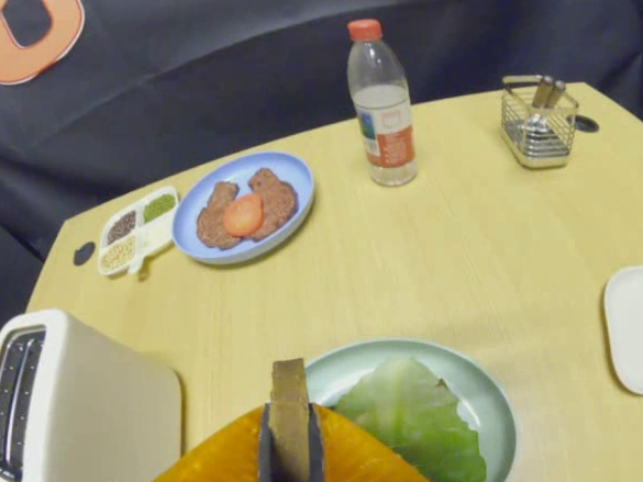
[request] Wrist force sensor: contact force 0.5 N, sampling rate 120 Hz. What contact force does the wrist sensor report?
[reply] 0.5 N
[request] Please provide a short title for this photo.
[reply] Kitchen Items on a Tabletop
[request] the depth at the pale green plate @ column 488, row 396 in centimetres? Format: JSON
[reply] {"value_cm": 22.5}
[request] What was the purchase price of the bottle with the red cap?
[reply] The photo cannot show that.
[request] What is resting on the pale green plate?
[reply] A green leaf resembling cabbage or lettuce
